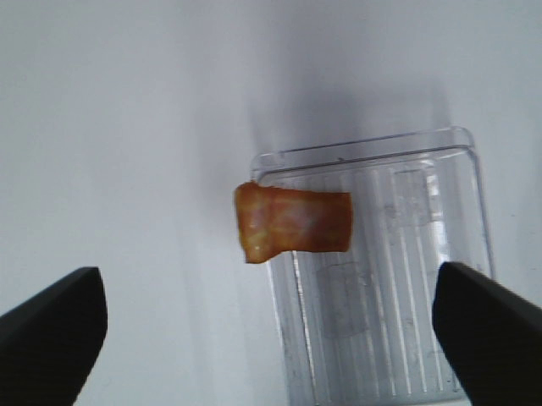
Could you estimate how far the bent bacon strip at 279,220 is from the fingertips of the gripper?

About 16.3 cm

